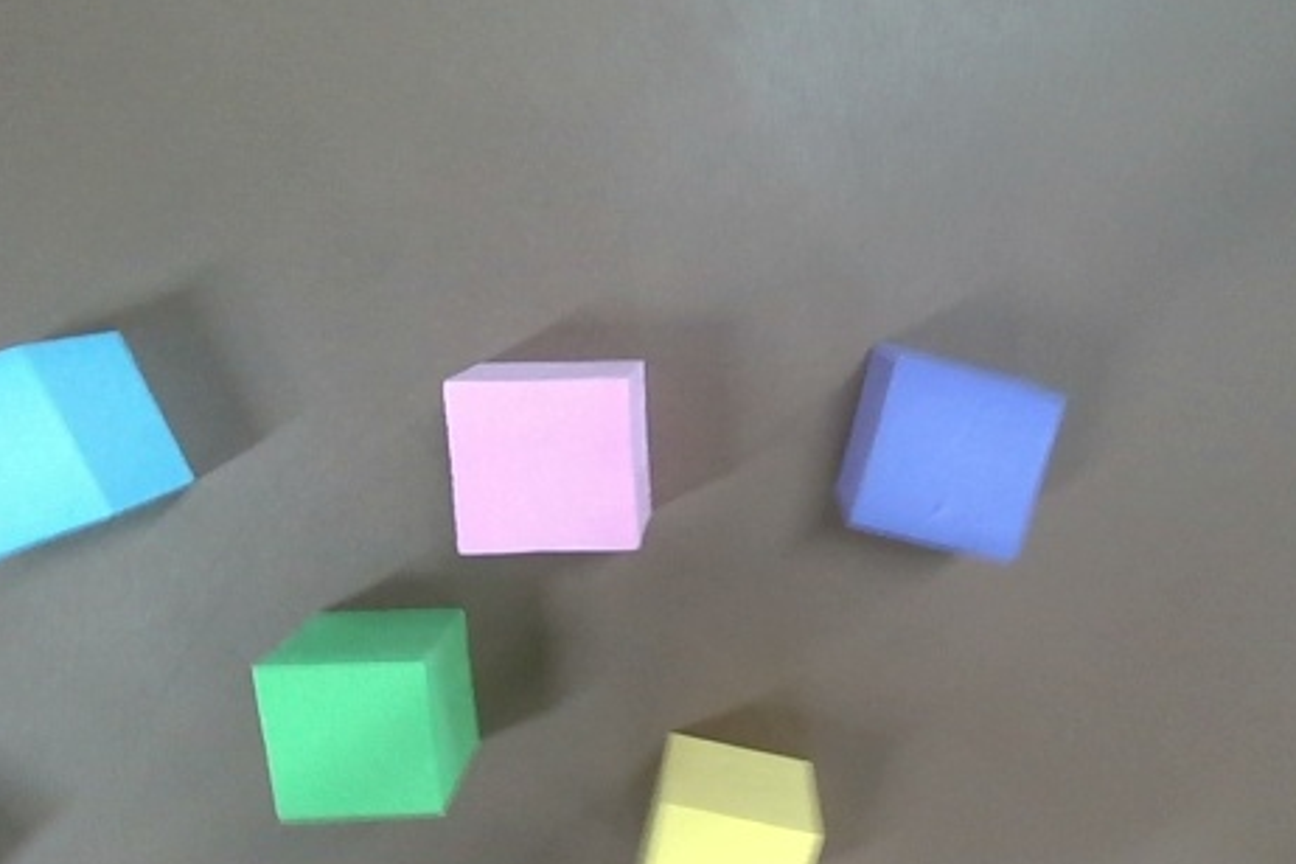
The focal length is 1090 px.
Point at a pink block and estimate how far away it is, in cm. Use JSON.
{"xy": [545, 436], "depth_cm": 36.1}
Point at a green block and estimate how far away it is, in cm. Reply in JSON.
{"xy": [368, 719], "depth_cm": 38.1}
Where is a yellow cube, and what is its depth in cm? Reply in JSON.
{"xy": [730, 845], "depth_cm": 40.4}
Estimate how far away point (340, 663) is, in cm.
37.7
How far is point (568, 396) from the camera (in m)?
0.357
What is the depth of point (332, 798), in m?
0.388
